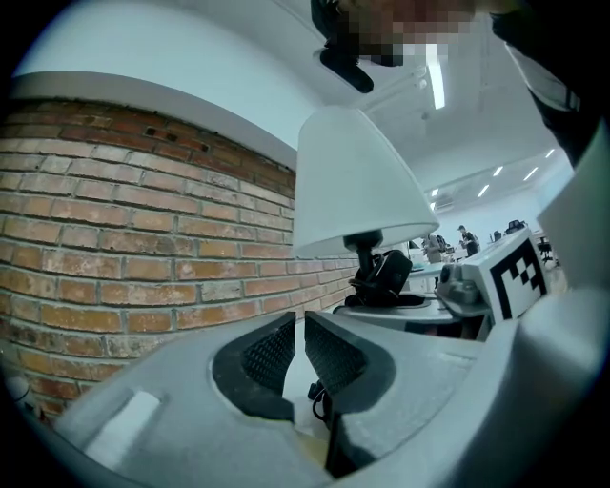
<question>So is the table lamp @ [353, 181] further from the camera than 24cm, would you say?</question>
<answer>No.</answer>
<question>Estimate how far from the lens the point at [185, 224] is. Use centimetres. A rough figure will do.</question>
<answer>31</answer>
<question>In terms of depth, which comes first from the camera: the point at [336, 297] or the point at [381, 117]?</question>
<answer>point at [336, 297]</answer>
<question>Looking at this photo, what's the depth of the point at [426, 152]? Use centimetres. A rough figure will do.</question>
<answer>211</answer>
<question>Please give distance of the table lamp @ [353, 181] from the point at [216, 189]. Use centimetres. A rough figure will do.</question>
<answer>44</answer>
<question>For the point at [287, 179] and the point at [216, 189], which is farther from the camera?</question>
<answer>point at [287, 179]</answer>
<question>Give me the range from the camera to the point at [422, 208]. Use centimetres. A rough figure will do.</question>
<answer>8</answer>
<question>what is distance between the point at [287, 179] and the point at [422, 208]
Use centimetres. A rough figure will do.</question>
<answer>67</answer>
